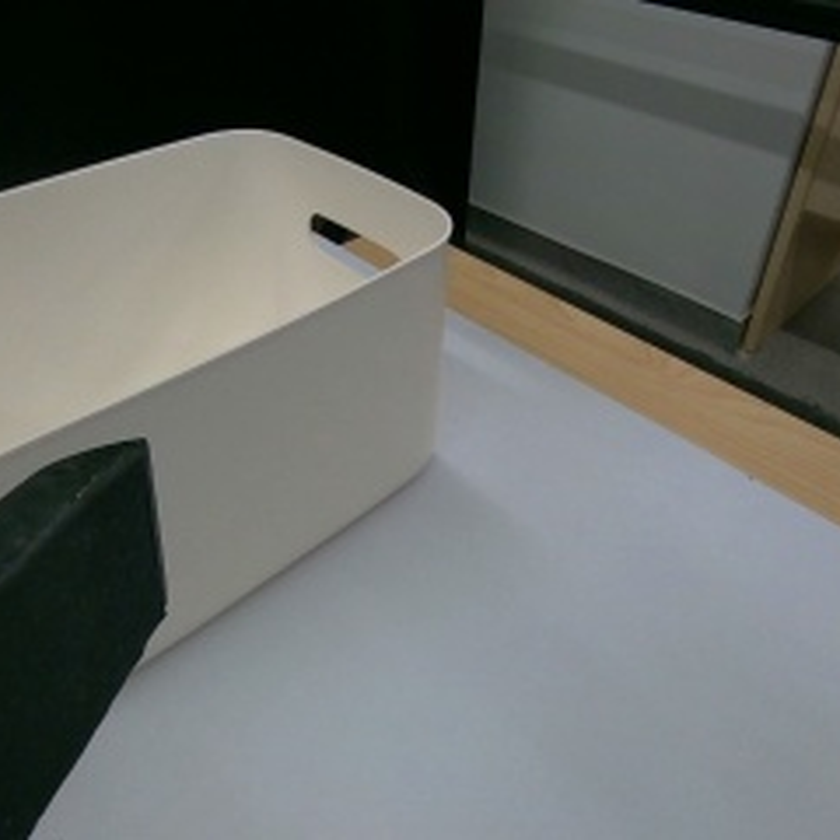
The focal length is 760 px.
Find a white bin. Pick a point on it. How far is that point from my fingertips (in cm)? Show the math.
Where the fingertips would meet: pixel (503, 463), depth ≈ 11.2 cm
White bin: pixel (120, 302), depth ≈ 42.5 cm
Ahead = object depth − fingertip depth = 42.5 − 11.2 = 31.3 cm
Right of the fingertips ≈ -18.9 cm
Down from the fingertips ≈ -7.2 cm
Distance = √(ahead² + right² + down²) = √(31.3² + (-18.9)² + (-7.2)²) = 37.3 cm
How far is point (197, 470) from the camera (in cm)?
28.7
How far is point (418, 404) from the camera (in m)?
0.377
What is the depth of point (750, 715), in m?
0.322
